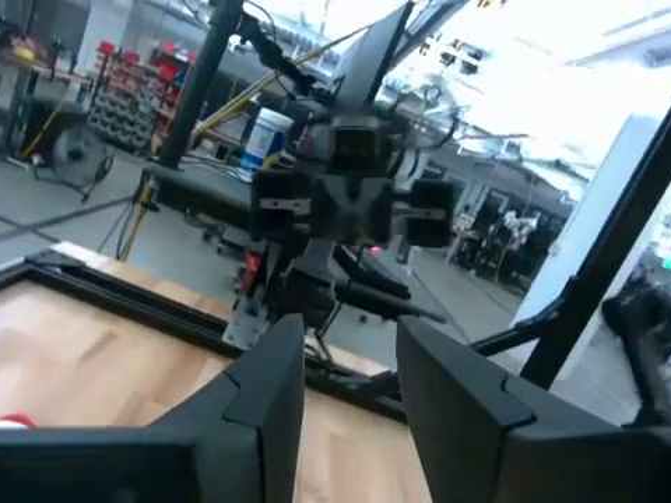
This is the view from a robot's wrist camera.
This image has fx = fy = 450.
Give the depth of the point at (x=555, y=146) relative to the camera.
=> I'd estimate 4.59 m.
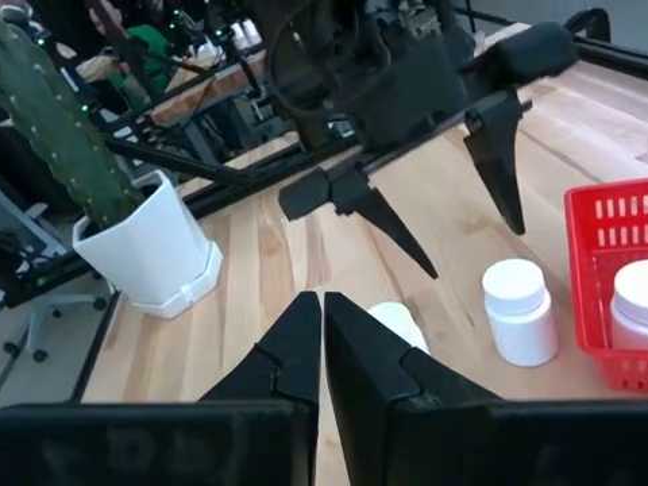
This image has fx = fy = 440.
Give the depth of the point at (x=195, y=305) relative to the camera.
=> I'd estimate 0.54 m.
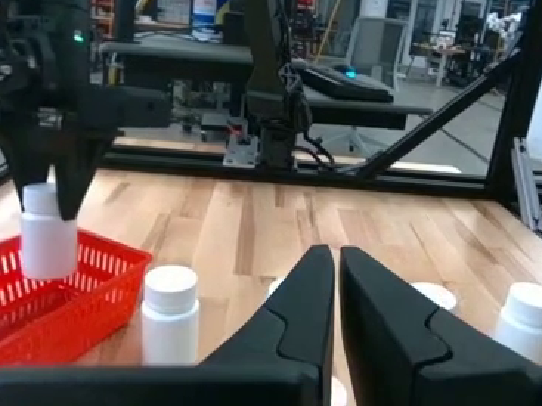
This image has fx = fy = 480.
Give the depth of the point at (x=461, y=236) relative to the camera.
=> I'd estimate 0.70 m.
